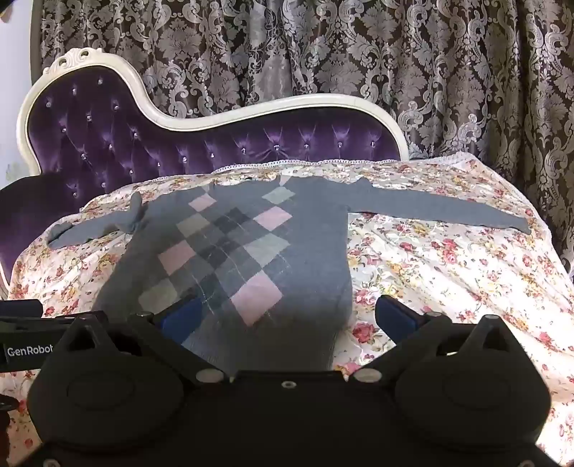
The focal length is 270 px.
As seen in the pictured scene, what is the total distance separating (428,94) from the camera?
2.079 feet

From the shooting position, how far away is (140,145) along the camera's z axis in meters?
0.69

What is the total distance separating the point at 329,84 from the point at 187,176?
1.597 feet

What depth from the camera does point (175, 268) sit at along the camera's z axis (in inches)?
13.68

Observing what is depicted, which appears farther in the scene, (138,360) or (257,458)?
(138,360)

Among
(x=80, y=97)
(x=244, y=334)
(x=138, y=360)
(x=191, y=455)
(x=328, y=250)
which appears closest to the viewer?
(x=191, y=455)

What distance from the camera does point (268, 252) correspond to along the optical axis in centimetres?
35.8

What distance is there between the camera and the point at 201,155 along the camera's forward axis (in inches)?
28.75

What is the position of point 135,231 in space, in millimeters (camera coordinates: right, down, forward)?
(-290, -8, 441)

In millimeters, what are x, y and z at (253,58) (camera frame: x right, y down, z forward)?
(-99, -479, 606)

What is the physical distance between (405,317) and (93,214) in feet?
2.36

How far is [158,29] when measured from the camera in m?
0.54

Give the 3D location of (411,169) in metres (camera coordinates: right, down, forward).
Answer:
(0.312, -0.170, 0.624)

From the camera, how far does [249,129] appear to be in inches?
27.47

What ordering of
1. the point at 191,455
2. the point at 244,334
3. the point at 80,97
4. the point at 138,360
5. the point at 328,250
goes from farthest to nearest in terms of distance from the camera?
the point at 80,97, the point at 328,250, the point at 244,334, the point at 138,360, the point at 191,455

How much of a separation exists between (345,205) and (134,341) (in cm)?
42.9

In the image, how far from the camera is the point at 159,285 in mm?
318

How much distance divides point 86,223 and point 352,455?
0.67m

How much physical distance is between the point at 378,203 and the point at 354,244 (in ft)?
0.50

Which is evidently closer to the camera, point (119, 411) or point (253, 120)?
point (119, 411)

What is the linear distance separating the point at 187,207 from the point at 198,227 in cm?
10.0

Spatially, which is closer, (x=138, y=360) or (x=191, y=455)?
(x=191, y=455)

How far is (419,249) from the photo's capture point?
363mm
